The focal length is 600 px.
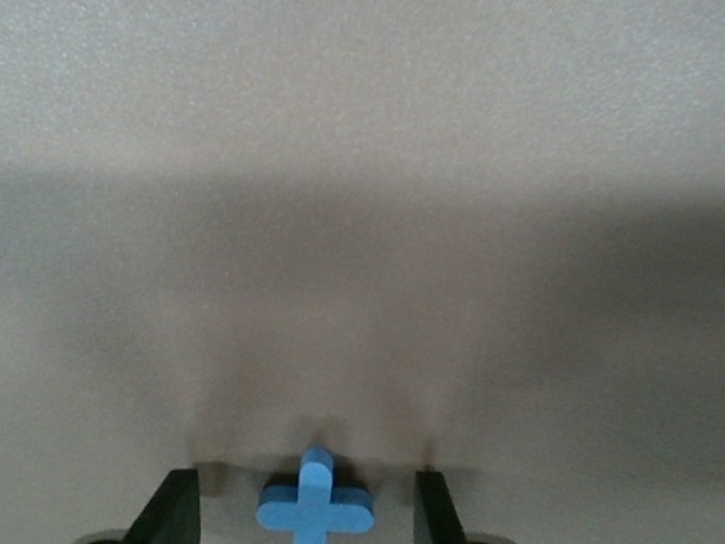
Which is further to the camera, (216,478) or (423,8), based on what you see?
(216,478)

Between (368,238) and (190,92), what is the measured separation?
5.2 cm

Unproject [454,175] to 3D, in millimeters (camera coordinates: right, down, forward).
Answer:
(21, -22, 138)

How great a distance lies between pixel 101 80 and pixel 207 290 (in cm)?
5.3

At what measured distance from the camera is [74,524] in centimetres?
15.7

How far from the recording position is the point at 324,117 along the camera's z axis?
135mm

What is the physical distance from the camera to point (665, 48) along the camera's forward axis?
13.2cm

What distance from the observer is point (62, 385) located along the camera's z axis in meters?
0.15

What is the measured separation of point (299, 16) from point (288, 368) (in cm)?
8.2

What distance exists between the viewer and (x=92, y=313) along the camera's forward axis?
14.5 centimetres

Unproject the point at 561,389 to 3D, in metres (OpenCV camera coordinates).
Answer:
(0.050, 0.030, 0.149)

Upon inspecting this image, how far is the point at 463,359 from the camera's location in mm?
147

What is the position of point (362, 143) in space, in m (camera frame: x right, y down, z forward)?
(0.000, -0.029, 0.137)

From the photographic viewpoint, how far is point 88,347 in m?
0.15

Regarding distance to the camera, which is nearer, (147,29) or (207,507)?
(147,29)

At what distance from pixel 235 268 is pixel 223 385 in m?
0.03

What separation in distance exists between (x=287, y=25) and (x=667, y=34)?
3.24 inches

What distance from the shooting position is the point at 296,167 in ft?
0.45

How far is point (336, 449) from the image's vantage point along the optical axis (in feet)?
0.50

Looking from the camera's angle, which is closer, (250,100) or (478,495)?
(250,100)

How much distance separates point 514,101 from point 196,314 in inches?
3.52
